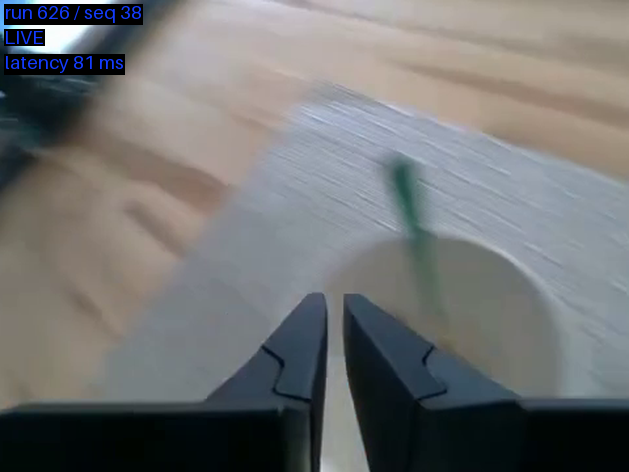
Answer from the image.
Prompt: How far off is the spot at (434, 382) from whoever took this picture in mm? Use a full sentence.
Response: From the lens, the spot at (434, 382) is about 64 millimetres away.

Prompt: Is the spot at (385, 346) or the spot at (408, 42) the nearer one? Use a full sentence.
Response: Of the spot at (385, 346) and the spot at (408, 42), nearest the camera position is the spot at (385, 346).

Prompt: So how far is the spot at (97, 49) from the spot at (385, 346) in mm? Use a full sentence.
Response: The segment joining the spot at (97, 49) and the spot at (385, 346) has a length of 661 millimetres.

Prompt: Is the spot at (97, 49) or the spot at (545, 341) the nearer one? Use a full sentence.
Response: Between the spot at (545, 341) and the spot at (97, 49), the nearer to the camera turns out to be the spot at (545, 341).

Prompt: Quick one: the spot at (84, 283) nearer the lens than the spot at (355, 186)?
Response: No.

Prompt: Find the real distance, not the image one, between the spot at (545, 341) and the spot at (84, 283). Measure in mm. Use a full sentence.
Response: The distance from the spot at (545, 341) to the spot at (84, 283) is 410 millimetres.

